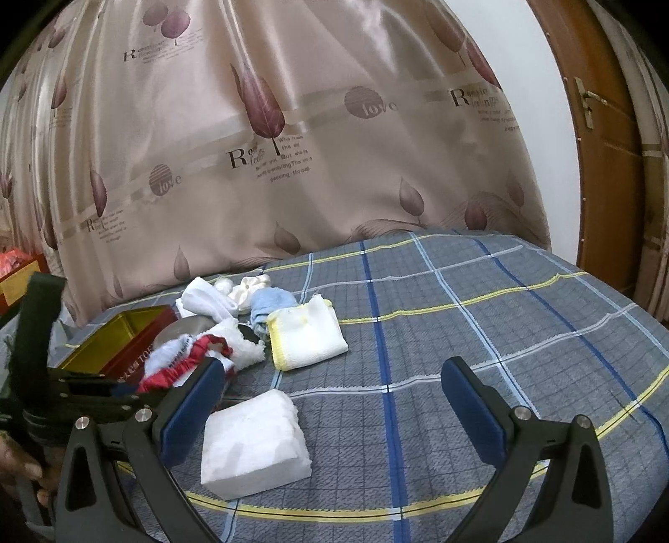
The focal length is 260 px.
What's the white cloth at (305, 334)'s width?
70mm
Need the closer of the white cloth at (305, 334) and the blue cloth at (266, 300) to the camera.
The white cloth
